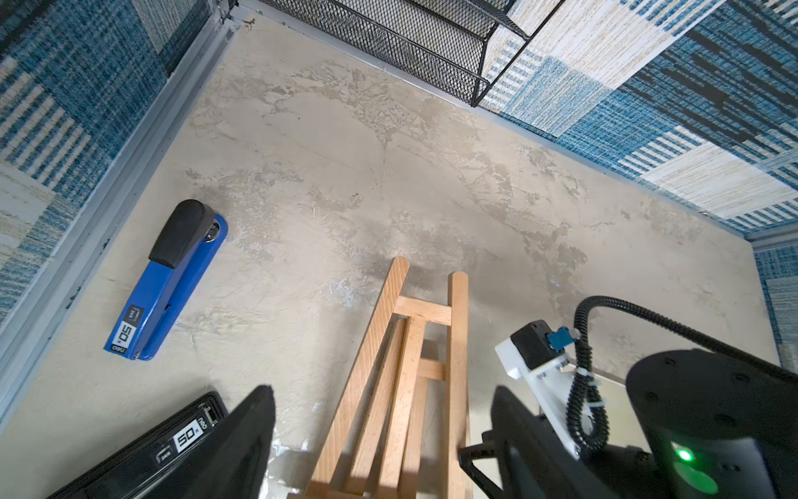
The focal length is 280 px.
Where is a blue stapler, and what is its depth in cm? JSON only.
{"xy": [195, 229], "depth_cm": 27.0}
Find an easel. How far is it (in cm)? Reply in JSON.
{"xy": [408, 371], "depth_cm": 29.4}
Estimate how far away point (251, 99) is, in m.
0.387
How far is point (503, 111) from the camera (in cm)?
53.3
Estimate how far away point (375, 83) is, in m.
0.458
